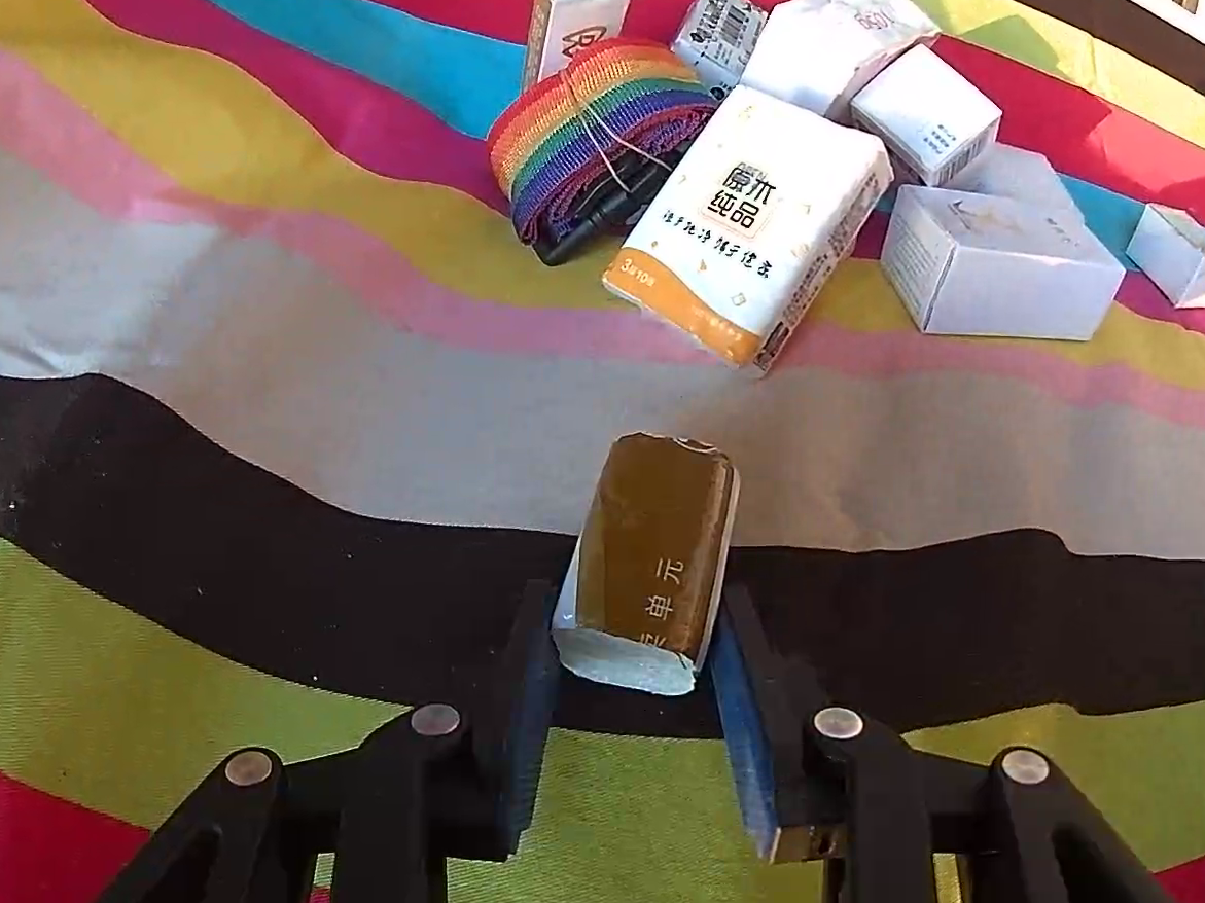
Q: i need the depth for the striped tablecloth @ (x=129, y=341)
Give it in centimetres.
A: 11.3 centimetres.
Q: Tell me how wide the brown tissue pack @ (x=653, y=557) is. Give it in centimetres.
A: 2.6 centimetres.
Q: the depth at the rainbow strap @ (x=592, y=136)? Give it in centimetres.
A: 17.9 centimetres.
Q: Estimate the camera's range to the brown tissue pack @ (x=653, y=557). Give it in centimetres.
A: 10.6 centimetres.
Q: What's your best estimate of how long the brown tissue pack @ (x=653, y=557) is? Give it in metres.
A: 0.047 metres.
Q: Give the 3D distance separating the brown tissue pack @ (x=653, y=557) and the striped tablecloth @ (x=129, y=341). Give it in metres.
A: 0.129 metres.
